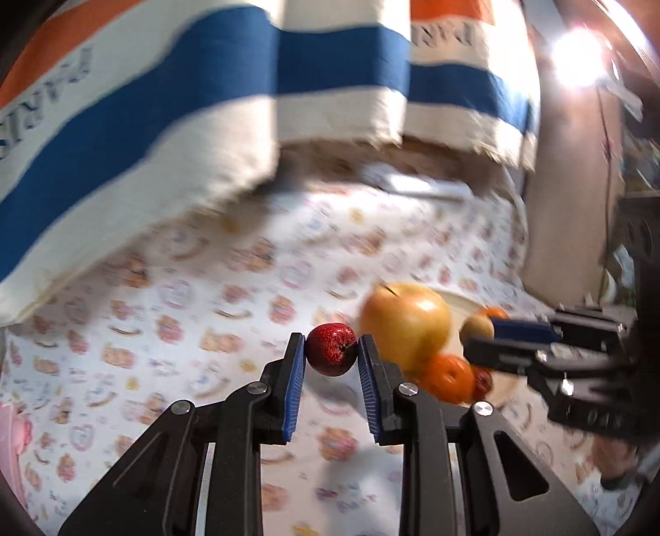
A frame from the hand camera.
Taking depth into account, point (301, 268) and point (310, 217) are 5.8 centimeters apart.
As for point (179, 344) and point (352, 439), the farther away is point (179, 344).
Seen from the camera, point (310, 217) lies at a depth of 24.8 centimeters.
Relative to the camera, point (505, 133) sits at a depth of 22.6 centimeters.
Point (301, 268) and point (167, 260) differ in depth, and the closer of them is point (167, 260).
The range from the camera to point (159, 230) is 19.2 centimeters.
